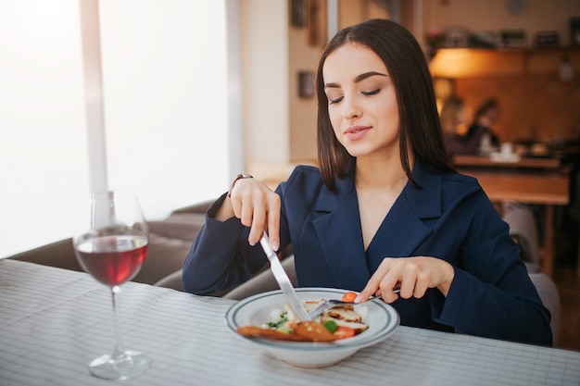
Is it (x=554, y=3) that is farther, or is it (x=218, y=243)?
(x=554, y=3)

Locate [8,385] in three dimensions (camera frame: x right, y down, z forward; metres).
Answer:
(-0.37, 0.25, 0.68)

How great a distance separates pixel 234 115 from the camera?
4.40 metres

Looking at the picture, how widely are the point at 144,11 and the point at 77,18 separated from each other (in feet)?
3.25

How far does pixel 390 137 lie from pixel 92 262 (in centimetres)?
72

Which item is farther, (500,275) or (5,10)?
(5,10)

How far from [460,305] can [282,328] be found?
38 centimetres

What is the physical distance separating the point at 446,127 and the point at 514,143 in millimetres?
1320

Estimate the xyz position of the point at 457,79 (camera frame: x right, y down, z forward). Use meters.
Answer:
(2.58, -1.76, 7.99)

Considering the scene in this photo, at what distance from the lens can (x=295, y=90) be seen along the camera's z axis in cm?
438

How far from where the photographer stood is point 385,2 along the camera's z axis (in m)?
7.26

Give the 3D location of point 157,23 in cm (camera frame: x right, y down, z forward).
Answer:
(-100, -129, 393)

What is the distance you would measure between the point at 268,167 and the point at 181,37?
1.25 meters

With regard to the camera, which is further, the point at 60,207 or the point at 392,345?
the point at 60,207

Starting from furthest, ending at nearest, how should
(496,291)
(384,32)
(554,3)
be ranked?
(554,3) > (384,32) > (496,291)

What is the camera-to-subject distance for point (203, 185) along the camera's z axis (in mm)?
4391

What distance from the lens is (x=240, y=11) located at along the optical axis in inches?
170

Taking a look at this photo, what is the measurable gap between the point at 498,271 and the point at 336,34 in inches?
25.5

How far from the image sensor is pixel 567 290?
405 centimetres

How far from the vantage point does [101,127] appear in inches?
120

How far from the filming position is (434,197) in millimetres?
1198

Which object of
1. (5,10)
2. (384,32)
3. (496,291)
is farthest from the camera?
(5,10)

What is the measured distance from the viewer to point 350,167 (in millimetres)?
1331
